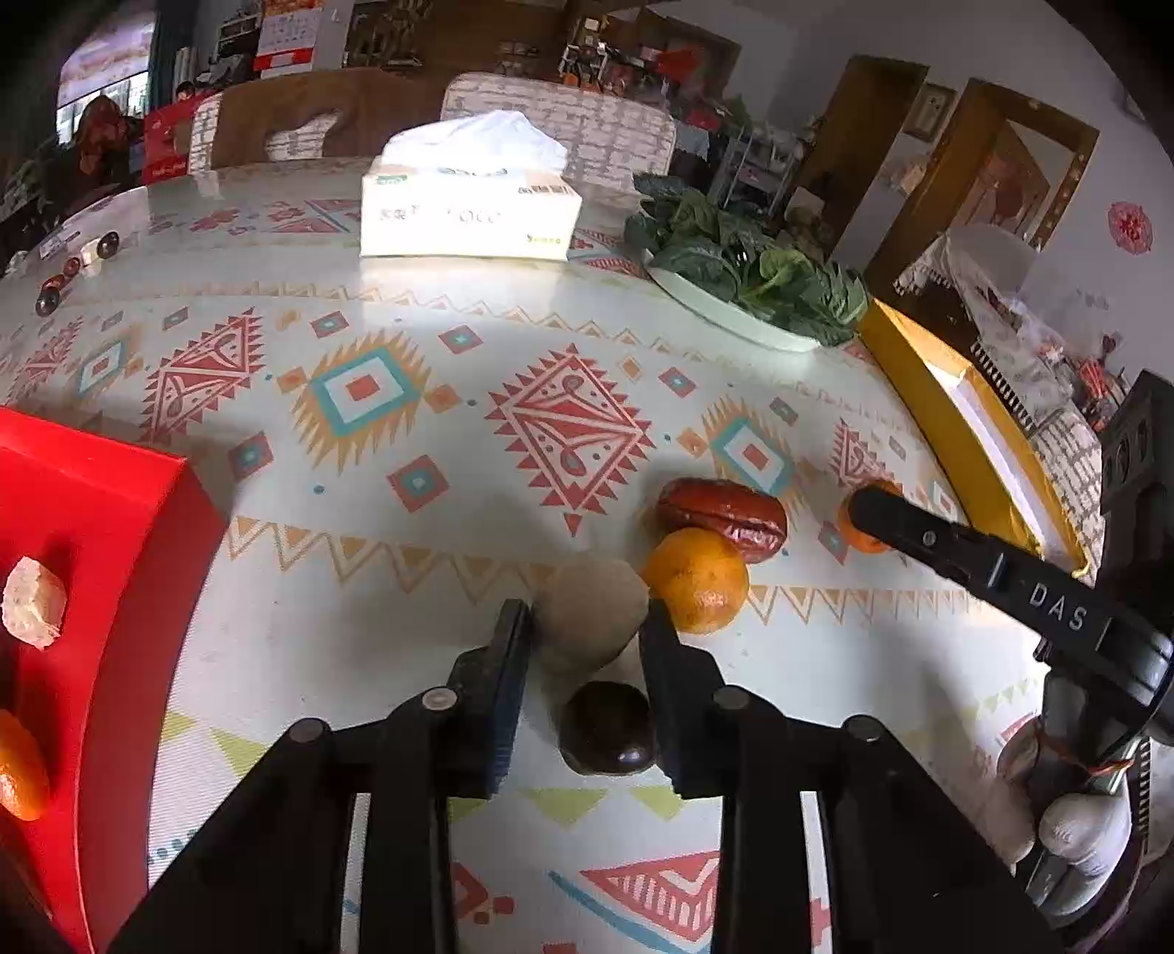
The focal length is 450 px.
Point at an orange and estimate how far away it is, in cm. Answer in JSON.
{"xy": [695, 571], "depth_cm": 12.6}
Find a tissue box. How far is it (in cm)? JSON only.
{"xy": [511, 213], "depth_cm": 23.7}
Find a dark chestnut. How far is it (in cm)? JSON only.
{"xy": [605, 726], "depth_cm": 9.6}
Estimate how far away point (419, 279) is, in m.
0.230
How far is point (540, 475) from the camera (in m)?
0.168
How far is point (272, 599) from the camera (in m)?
0.112
